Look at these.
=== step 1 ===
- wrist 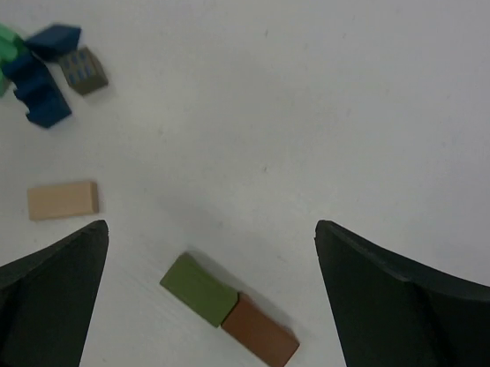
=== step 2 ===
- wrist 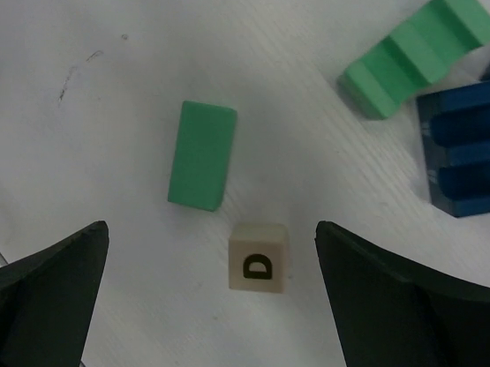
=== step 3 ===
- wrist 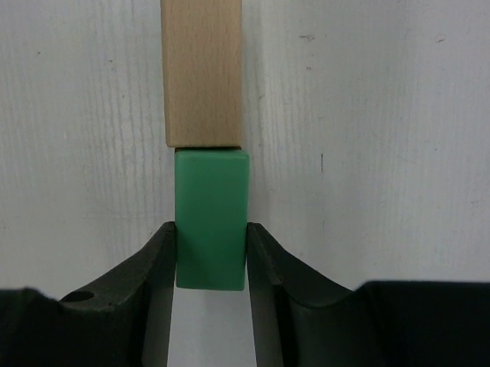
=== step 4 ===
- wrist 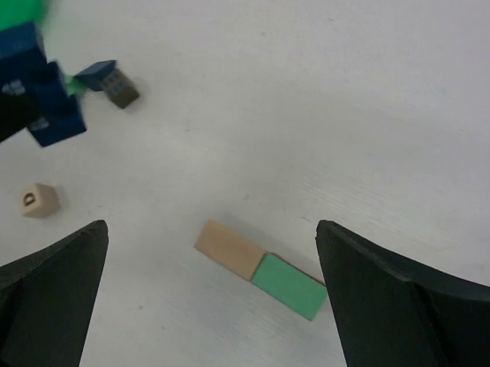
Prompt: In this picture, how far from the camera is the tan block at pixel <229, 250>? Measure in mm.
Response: 301 mm

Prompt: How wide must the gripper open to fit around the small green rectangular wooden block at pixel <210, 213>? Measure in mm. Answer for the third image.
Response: 29 mm

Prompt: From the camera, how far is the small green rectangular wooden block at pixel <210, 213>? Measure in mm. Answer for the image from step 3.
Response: 139 mm

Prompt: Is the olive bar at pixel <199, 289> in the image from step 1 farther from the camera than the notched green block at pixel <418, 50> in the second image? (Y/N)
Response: Y

